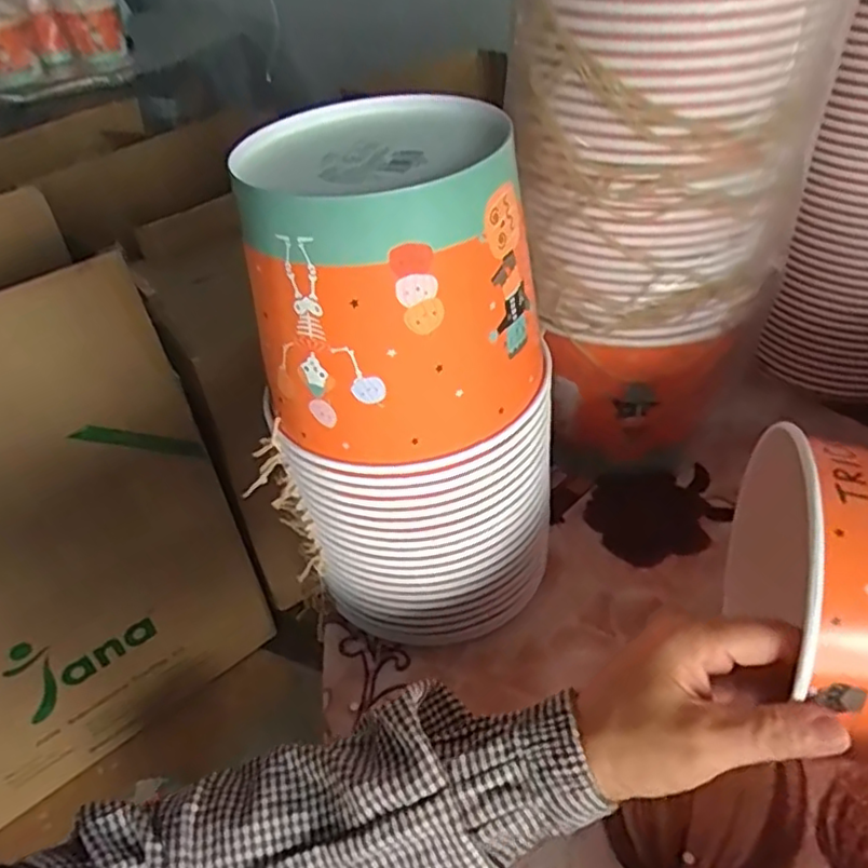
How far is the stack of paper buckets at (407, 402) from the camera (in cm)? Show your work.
Opposite edges: (376, 95), (428, 644)
Real size ≈ 31.2 cm
Size in pixels = sqrt((428 - 376)^2 + (644 - 95)^2) = 551 px
Focal length ≈ 690 px
Depth = focal length * real size / size in pixels = 690 * 31.2 / 551 = 39.1 cm
